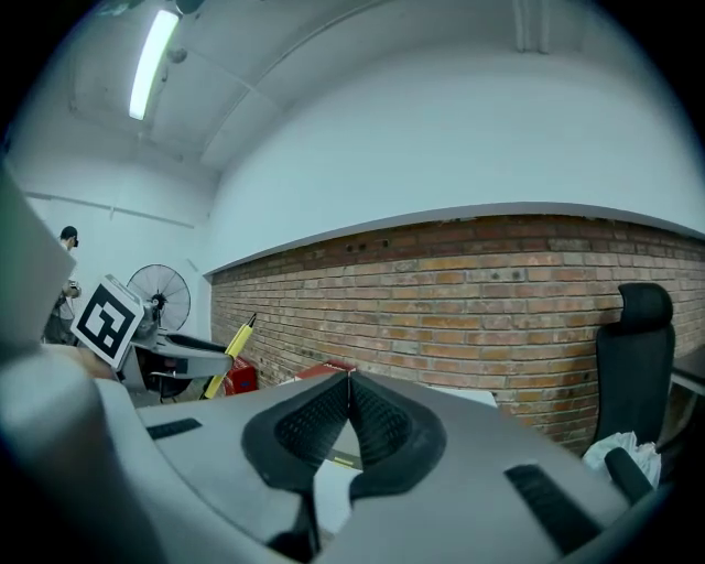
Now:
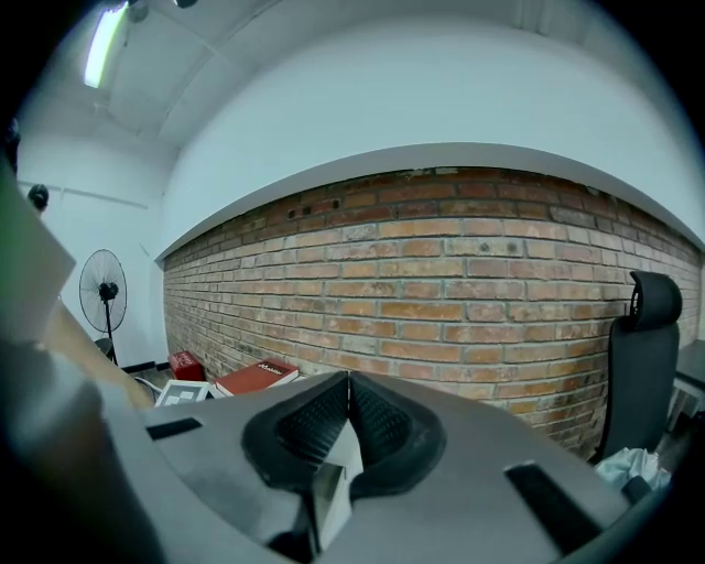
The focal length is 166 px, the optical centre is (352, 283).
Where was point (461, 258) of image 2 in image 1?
[478, 284]
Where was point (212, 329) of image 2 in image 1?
[271, 337]
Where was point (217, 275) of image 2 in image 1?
[279, 293]
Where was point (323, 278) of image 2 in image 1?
[377, 298]
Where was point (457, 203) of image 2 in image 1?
[475, 244]
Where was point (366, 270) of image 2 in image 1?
[410, 293]
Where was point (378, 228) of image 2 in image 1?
[418, 263]
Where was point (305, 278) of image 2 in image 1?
[363, 298]
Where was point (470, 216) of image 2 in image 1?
[485, 253]
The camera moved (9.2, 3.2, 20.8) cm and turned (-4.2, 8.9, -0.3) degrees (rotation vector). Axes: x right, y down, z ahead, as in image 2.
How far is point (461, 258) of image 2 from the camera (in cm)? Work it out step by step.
In image 1: (478, 284)
Lens distortion: too large to triangulate
Depth by eye ≈ 39.3 cm
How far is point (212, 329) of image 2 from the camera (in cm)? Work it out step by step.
In image 1: (271, 337)
Lens distortion: too large to triangulate
Depth by eye ≈ 80.7 cm
